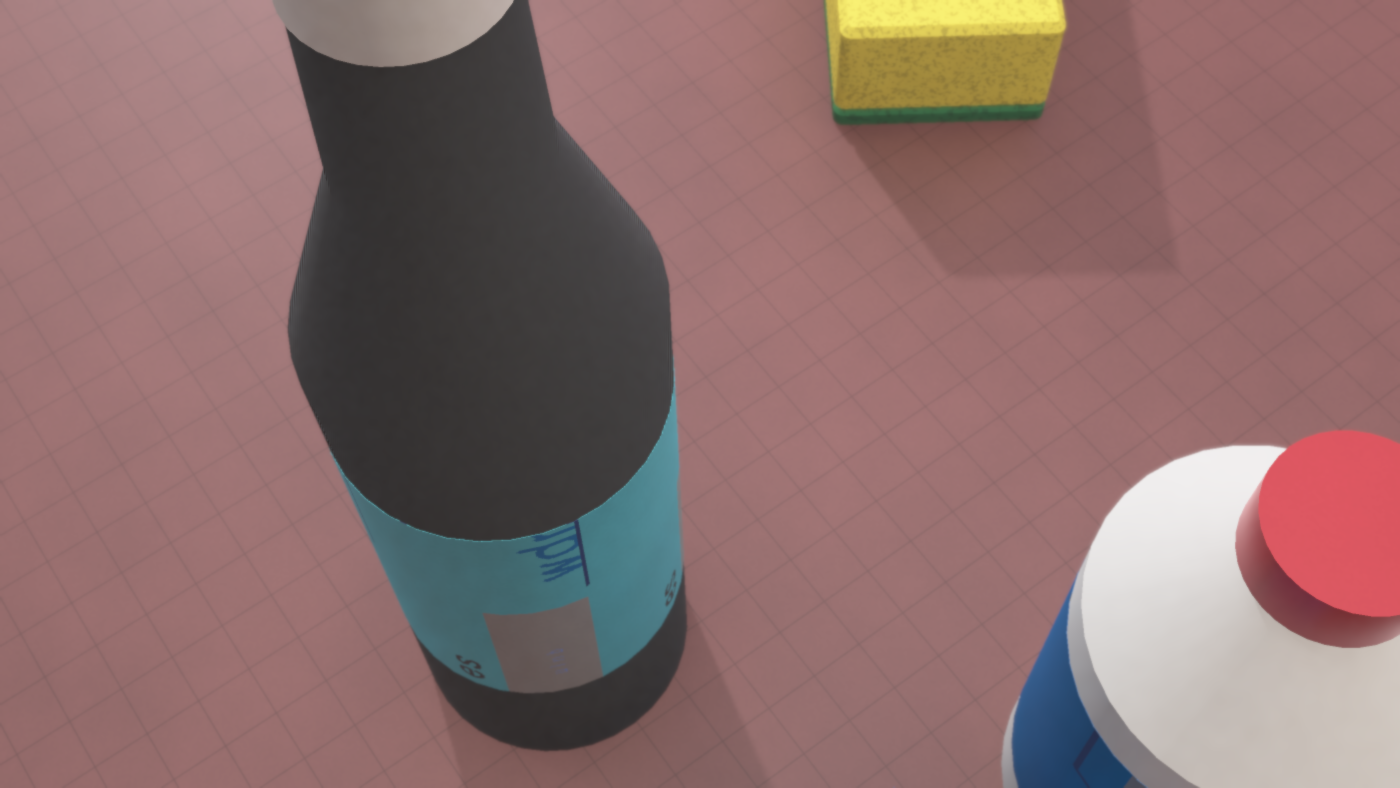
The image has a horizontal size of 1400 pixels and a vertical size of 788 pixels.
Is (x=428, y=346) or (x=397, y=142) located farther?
(x=428, y=346)

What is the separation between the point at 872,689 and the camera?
0.38 metres

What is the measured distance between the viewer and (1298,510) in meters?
0.25

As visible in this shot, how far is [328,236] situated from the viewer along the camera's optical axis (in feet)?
0.76

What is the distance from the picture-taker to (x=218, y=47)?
0.47m

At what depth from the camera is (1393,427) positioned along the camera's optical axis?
1.335ft

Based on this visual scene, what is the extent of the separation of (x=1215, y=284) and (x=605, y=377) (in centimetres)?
23.1

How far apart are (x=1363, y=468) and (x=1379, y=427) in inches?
6.60

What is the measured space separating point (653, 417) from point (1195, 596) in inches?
3.56

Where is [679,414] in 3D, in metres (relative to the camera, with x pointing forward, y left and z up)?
(0.411, 0.005, -0.005)

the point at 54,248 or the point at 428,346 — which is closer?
the point at 428,346

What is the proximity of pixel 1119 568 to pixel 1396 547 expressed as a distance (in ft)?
0.16

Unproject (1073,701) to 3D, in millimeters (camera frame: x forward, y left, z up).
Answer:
(296, -66, -54)

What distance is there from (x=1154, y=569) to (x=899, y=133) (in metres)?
0.20

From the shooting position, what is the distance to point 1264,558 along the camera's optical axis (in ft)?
0.82

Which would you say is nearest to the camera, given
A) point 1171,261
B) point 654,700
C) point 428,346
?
point 428,346

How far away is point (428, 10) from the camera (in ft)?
0.60

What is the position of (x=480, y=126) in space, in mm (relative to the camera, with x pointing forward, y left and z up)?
(205, 27, 32)

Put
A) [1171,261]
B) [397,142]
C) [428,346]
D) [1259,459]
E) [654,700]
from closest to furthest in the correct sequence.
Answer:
[397,142] < [428,346] < [1259,459] < [654,700] < [1171,261]

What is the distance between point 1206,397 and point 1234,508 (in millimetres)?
148

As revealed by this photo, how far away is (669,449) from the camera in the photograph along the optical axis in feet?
0.95

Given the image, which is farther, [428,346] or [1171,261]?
[1171,261]

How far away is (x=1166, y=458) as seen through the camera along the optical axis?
40.4cm
